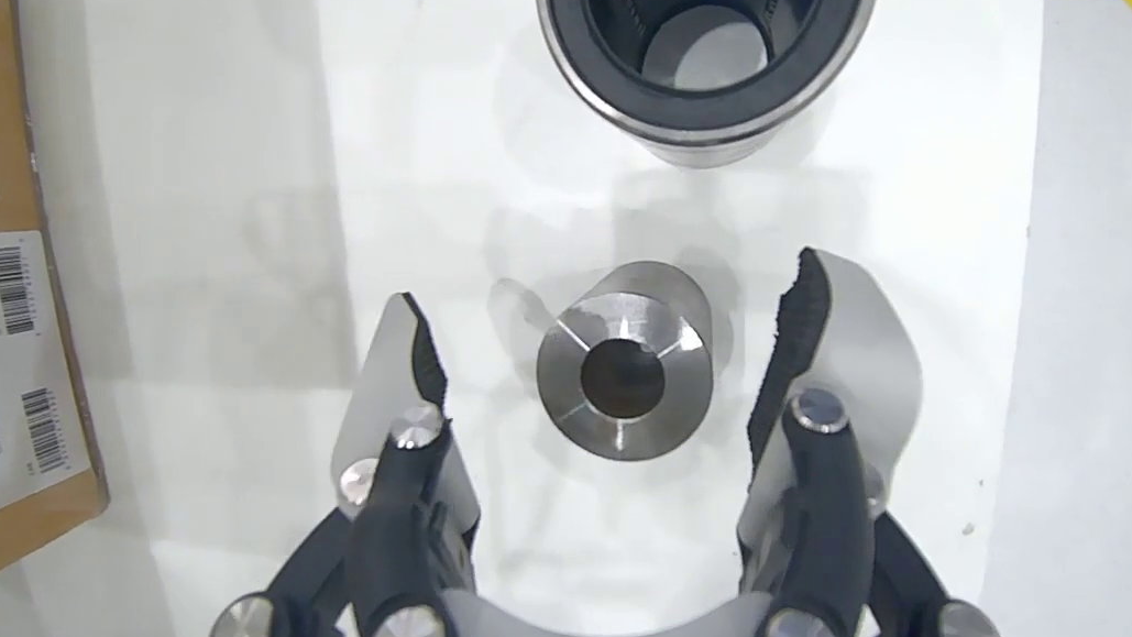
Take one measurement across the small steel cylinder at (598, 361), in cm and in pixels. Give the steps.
True size ≈ 3.7 cm
Endpoints: (537, 361), (711, 361)
Apparent size = 711 − 537 = 174 px
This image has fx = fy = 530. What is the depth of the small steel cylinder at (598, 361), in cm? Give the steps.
Depth = focal length × true size ÷ apparent size = 530 × 3.7 ÷ 174 = 11.3 cm
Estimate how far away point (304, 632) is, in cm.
6.9
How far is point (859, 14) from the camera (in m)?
0.071
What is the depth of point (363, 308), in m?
0.176
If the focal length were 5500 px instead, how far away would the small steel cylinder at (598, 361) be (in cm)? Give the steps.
Depth = focal length × true size ÷ apparent size = 5500 × 3.7 ÷ 174 = 117.0 cm
